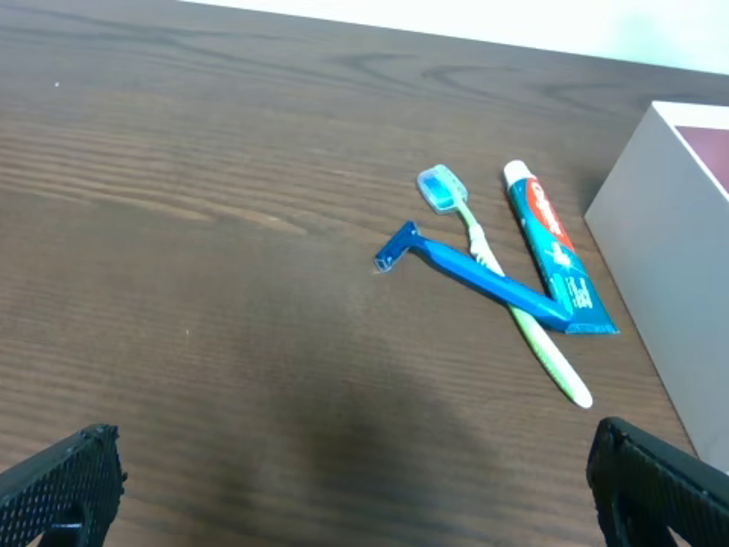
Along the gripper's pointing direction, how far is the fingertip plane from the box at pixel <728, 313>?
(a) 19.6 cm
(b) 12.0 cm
b
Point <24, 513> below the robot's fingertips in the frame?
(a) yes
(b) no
a
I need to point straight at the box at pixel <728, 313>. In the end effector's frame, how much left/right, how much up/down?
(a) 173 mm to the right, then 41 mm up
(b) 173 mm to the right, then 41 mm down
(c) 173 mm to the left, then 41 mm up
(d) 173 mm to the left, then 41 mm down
b
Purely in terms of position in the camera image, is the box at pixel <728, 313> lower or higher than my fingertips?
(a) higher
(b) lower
a
